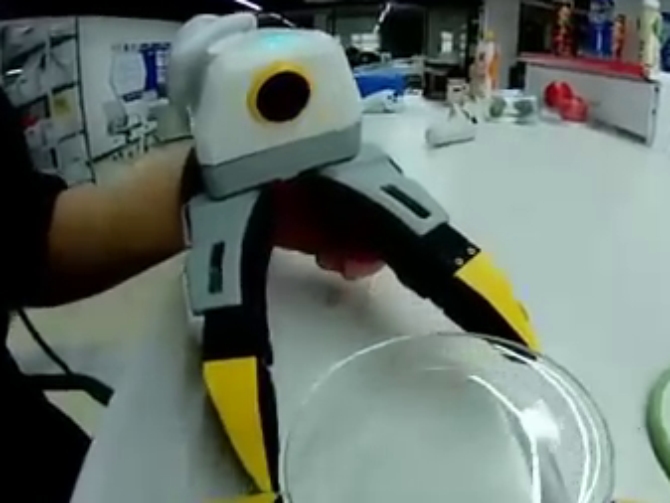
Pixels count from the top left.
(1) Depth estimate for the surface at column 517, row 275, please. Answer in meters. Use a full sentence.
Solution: Measured from the camera, the surface at column 517, row 275 is 0.260 meters away.
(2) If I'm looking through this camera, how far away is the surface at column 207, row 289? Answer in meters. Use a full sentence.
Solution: The distance from the camera to the surface at column 207, row 289 is 0.160 meters.
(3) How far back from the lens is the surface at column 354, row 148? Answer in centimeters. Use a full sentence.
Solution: In this image, the depth of the surface at column 354, row 148 is roughly 19.6 centimeters.
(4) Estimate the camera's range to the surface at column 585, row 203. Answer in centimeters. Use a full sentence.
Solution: The distance from the camera to the surface at column 585, row 203 is 37.2 centimeters.
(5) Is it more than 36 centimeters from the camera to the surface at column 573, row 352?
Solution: nope
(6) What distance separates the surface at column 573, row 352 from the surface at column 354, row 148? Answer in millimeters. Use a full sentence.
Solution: The surface at column 573, row 352 and the surface at column 354, row 148 sit about 152 millimeters from each other.
